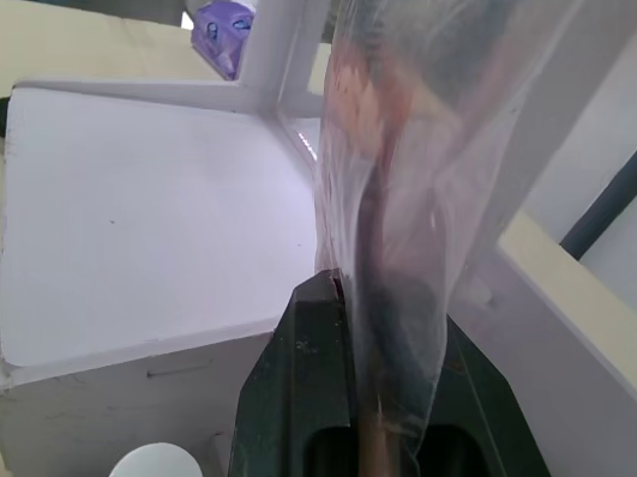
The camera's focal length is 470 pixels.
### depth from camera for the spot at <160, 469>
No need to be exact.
11 centimeters

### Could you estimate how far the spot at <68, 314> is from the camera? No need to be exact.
13 centimeters

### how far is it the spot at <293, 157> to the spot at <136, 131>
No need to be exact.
8 centimeters

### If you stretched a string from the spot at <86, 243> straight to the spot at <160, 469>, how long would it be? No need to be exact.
8 centimeters

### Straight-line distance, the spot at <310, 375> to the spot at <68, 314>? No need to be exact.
10 centimeters

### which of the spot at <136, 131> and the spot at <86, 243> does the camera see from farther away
the spot at <136, 131>

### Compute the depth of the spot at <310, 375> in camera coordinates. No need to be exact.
6 centimeters

